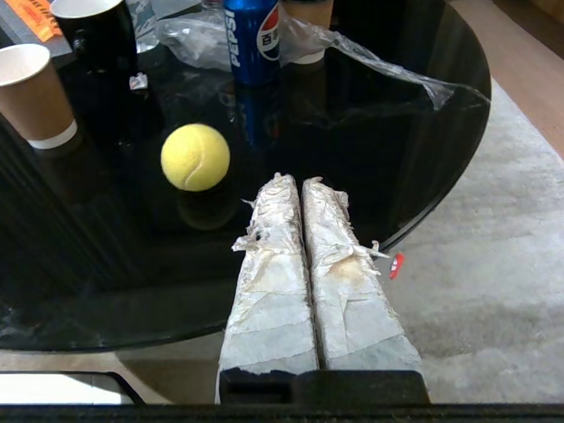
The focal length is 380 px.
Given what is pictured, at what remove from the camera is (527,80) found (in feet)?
4.012

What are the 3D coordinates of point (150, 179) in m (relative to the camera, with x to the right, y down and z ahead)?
(-0.141, -0.034, 0.396)

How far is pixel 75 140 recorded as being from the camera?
17.33 inches

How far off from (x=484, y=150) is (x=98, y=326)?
40.97 inches

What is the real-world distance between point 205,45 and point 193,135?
22.4cm

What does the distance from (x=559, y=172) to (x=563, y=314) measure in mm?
404

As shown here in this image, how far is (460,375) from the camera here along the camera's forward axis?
0.669 metres

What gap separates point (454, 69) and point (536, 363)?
53.7cm

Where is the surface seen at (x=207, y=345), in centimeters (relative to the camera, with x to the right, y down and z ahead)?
(-14.4, 25.7, 71.5)

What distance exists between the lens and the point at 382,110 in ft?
1.501

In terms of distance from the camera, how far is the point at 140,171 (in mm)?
404

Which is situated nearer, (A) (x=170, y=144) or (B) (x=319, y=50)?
(A) (x=170, y=144)

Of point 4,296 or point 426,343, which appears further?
point 426,343

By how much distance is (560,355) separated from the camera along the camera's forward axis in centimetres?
69.0

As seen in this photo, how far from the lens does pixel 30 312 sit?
303mm

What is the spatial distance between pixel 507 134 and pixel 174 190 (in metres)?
1.008

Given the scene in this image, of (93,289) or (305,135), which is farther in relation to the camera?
(305,135)

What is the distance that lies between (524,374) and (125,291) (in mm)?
694

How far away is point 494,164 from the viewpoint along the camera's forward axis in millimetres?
984

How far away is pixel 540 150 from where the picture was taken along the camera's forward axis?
1.015m

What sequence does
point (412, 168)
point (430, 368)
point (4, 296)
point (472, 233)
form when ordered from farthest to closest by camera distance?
point (472, 233) → point (430, 368) → point (412, 168) → point (4, 296)

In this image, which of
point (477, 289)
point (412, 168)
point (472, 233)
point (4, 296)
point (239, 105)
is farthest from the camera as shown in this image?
point (472, 233)

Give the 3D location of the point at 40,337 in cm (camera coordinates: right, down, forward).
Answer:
(-19.3, 10.0, 28.9)
